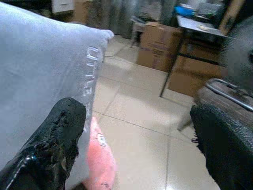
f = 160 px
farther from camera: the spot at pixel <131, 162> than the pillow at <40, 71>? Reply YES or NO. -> YES.
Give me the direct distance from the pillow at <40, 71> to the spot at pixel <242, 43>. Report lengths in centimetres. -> Roughly 108.4 centimetres.
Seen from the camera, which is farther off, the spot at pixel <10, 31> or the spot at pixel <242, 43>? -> The spot at pixel <242, 43>.
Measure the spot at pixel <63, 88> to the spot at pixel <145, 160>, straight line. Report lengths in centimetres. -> Roughly 91.2 centimetres.
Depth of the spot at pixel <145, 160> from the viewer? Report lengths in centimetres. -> Roughly 102.6 centimetres.
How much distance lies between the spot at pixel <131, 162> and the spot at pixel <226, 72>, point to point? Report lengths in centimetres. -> Roughly 84.8 centimetres.
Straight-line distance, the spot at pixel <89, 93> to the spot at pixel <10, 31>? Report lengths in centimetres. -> Roughly 14.0 centimetres.
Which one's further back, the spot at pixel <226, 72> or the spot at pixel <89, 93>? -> The spot at pixel <226, 72>.
